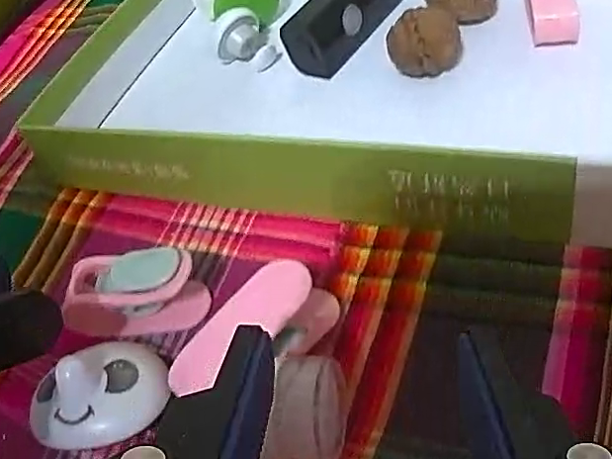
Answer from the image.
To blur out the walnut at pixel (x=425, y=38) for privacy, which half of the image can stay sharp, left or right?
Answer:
left
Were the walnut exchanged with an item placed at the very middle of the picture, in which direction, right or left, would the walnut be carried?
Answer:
left
